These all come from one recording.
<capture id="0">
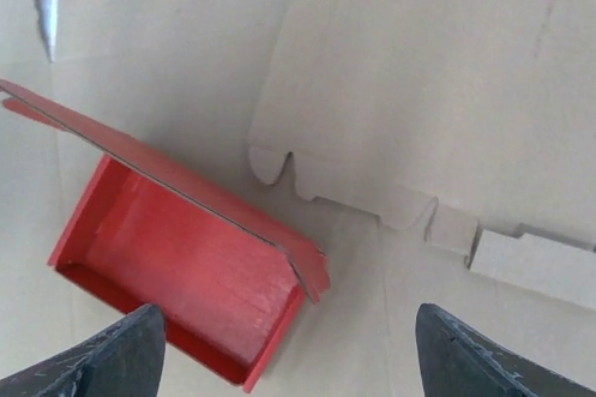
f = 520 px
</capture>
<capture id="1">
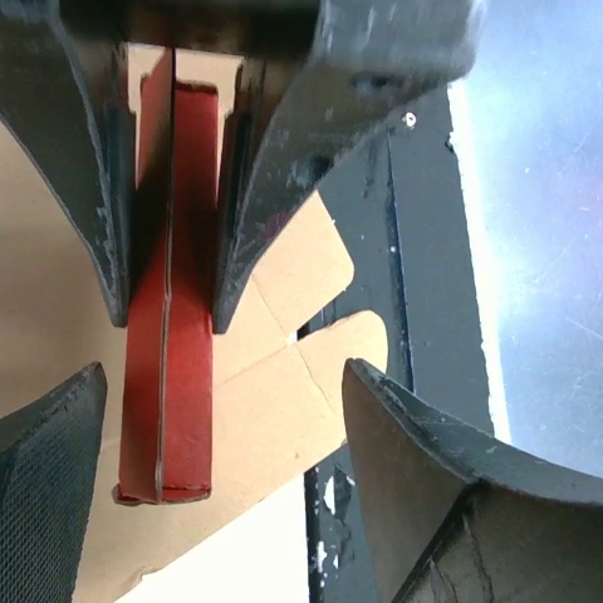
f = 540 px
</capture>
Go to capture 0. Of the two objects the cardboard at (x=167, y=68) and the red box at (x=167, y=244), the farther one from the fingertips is the cardboard.
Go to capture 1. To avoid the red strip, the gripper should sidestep right.
